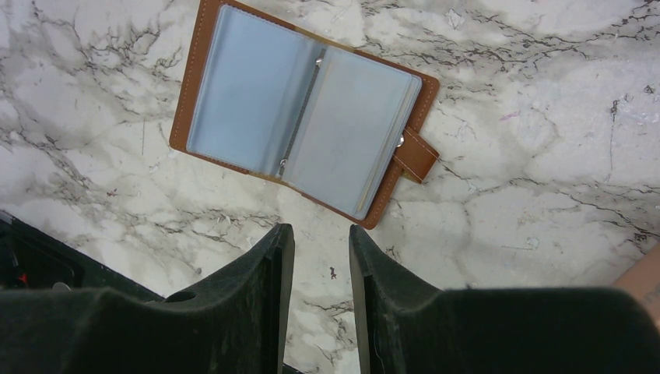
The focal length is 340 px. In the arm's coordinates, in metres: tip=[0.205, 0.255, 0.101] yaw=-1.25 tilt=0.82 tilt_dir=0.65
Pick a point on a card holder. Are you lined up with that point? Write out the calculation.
Card holder: at (299, 109)
Where the gripper would land, going straight down: (363, 205)
Gap right in the image: about -0.042 m
Gap up in the image: about 0.064 m
Image right, in the arm's axes = (cos(yaw), sin(yaw)) = (cos(-1.25), sin(-1.25)) = (0.315, -0.949)
Image up, in the arm's axes = (-sin(yaw), cos(yaw)) = (0.949, 0.315)
Move = gap right * image right + gap up * image up = -0.042 * (0.315, -0.949) + 0.064 * (0.949, 0.315) = (0.048, 0.060) m
New position = tip + move = (0.205, 0.255) + (0.048, 0.060) = (0.253, 0.315) m
Length of the move = sqrt(0.048^2 + 0.060^2) = 0.077 m
Lined up (within 0.02 m)? 0.077 >= 0.02, so no
